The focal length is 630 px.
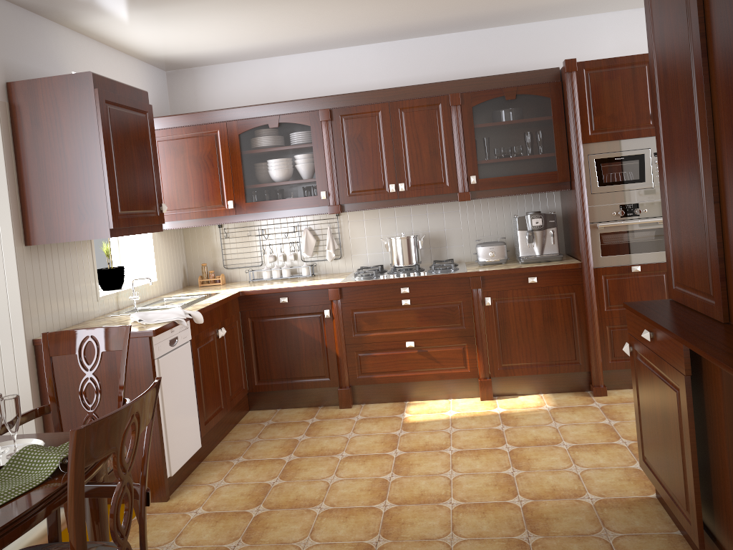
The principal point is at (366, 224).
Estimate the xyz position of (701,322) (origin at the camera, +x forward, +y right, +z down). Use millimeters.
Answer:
(2068, 1094, 321)

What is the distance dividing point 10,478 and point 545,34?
4094mm

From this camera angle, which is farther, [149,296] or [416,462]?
[149,296]

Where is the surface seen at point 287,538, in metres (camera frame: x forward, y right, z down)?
(2.52, -0.32, 1.25)

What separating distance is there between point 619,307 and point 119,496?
330 centimetres

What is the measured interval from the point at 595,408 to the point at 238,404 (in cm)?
217

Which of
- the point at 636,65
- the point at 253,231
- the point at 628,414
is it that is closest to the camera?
the point at 628,414

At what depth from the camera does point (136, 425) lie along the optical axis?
1319mm

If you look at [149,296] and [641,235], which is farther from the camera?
[149,296]

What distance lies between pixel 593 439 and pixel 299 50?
10.3ft

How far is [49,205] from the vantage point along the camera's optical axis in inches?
118

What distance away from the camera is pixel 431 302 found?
4011 mm

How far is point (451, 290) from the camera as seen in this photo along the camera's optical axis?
13.1ft

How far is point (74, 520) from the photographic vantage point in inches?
46.0

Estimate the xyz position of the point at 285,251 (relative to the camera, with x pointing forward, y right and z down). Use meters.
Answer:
(4.72, -0.61, 0.20)

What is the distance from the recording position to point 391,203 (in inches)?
164

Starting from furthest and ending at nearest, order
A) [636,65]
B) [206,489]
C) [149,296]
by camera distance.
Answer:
[149,296]
[636,65]
[206,489]

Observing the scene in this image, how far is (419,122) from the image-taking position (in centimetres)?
409

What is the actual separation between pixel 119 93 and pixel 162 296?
1.58m

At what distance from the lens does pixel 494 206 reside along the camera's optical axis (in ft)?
14.8

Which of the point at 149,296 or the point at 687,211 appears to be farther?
the point at 149,296

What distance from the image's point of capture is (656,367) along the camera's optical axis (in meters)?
2.23

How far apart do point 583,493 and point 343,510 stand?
101 cm
